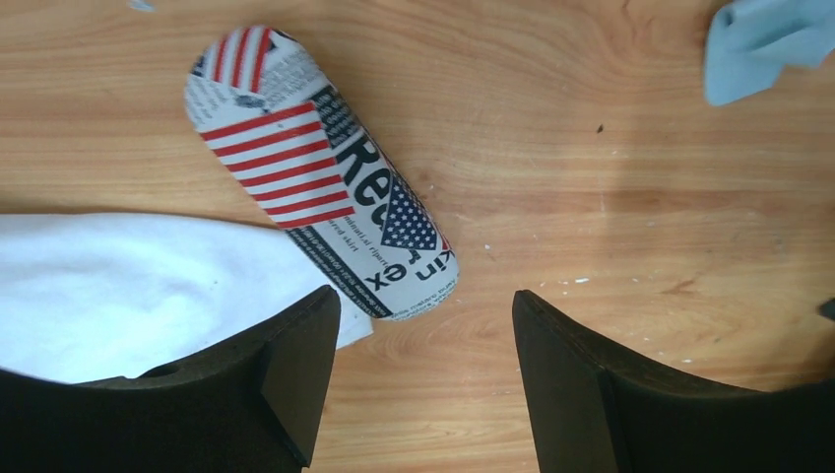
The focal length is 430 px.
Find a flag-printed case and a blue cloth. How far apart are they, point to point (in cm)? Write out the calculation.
Flag-printed case: at (319, 172), depth ≈ 18.4 cm
Blue cloth: at (762, 44), depth ≈ 21.6 cm
Offset across the image ≈ 23.1 cm
Depth offset = 21.6 − 18.4 = 3.2 cm
Total distance = √(offset across the image² + depth offset²) = √(23.1² + 3.2²) = 23.3 cm
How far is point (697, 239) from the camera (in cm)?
27.2
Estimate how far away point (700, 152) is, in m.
0.245
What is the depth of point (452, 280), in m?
0.224
